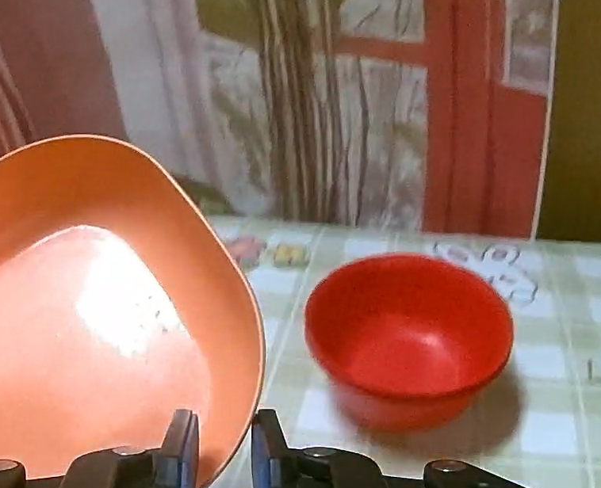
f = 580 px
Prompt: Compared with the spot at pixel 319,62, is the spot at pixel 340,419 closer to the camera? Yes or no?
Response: Yes.

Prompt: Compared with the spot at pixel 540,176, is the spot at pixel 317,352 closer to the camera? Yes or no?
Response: Yes.

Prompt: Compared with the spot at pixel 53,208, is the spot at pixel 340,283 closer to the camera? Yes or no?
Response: No.

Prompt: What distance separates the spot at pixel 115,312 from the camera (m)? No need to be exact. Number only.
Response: 0.19

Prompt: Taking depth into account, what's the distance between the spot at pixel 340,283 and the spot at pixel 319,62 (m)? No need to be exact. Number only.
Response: 0.22

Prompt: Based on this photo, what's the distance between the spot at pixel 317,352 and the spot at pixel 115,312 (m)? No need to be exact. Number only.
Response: 0.14

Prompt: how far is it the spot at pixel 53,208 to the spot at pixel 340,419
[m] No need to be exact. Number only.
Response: 0.21

